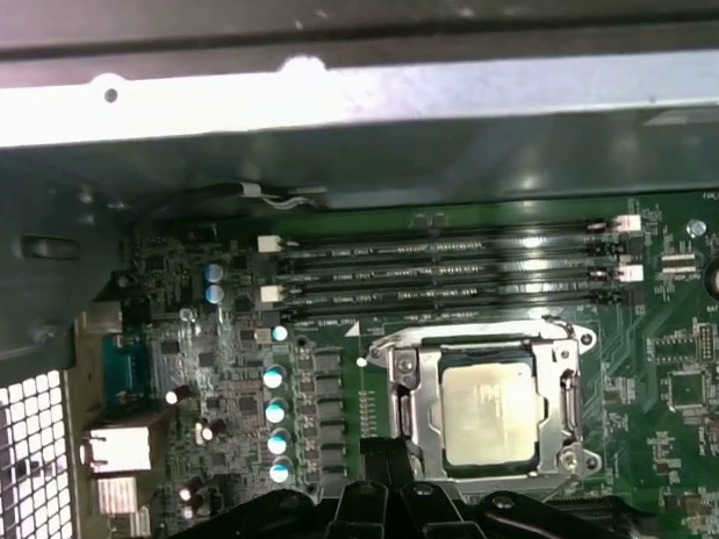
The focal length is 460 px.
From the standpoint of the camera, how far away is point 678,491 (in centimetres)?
20.5

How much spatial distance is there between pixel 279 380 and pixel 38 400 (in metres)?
0.086

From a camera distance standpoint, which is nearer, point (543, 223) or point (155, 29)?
point (155, 29)

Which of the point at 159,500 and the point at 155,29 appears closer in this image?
the point at 155,29

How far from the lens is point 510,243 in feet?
0.664

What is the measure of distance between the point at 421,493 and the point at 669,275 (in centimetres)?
16.5

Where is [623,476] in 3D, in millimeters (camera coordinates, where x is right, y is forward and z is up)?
(119, 205, -93)

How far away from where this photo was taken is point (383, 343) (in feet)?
0.664

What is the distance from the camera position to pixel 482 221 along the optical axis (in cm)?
20.3

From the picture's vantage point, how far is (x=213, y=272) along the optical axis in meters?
0.195

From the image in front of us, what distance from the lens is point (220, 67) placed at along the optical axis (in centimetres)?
5.4

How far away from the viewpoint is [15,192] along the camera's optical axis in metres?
0.109

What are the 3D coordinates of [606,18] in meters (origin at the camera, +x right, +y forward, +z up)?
(0.029, 0.054, 0.030)

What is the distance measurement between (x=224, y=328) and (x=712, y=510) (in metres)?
0.234

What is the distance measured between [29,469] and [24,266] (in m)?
0.077

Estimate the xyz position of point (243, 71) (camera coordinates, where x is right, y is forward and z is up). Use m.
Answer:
(-0.014, 0.054, 0.023)

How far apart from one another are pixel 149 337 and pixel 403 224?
123mm

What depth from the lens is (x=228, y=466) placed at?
203mm

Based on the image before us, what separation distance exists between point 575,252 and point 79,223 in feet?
0.623

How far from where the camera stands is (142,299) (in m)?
0.200

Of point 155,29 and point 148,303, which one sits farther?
point 148,303
